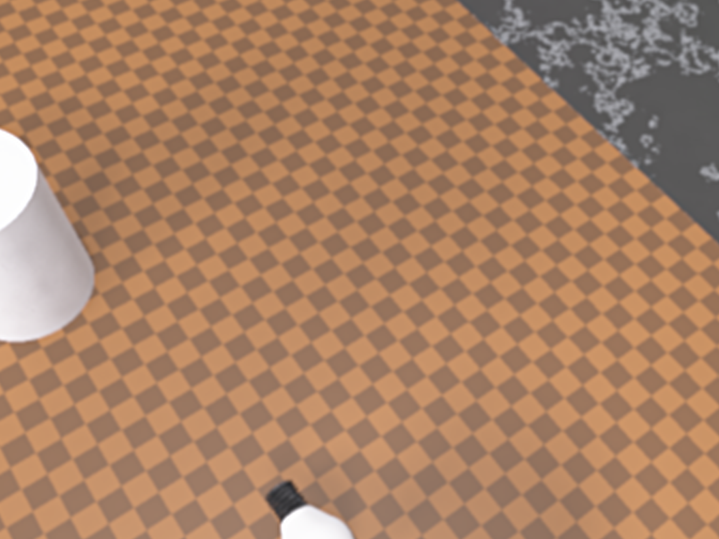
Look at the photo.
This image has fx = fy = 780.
Is the distance from the camera to the point at (248, 252) smaller than the distance from the camera to the point at (477, 477)? (Y/N)
Answer: N.
Camera distance of the point at (66, 171)? In inches, please.
Answer: Approx. 14.7 in.
What's the range from the camera to the point at (494, 222)? In inches, please.
Answer: Approx. 14.0 in.
